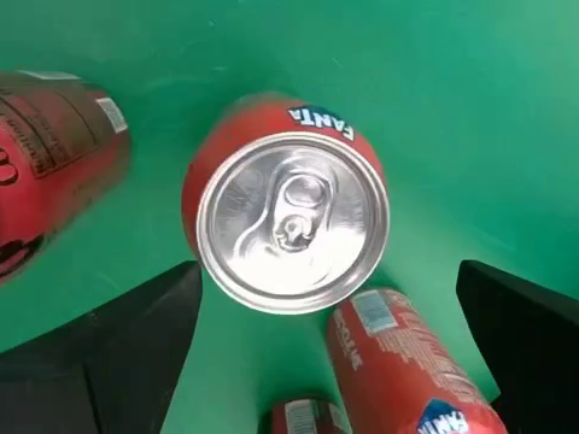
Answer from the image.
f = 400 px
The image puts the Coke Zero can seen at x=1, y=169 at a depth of 4 inches.
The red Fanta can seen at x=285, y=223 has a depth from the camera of 4 inches.
